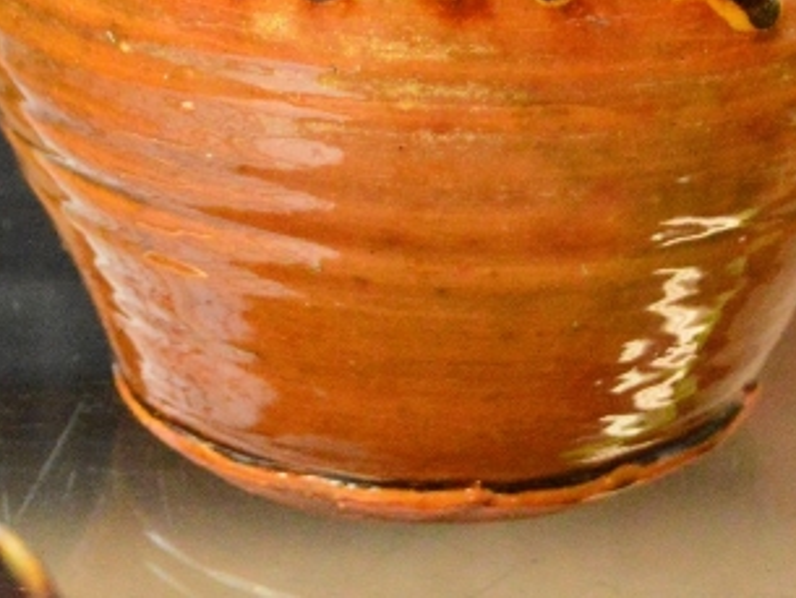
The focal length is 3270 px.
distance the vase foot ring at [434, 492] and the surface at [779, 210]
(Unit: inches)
3.8 inches
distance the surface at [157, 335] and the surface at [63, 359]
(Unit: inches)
3.0 inches
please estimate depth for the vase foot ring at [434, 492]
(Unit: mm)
664 millimetres
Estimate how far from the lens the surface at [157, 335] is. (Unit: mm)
663 millimetres
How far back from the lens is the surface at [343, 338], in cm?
62.7 centimetres
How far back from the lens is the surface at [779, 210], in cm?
63.1 centimetres
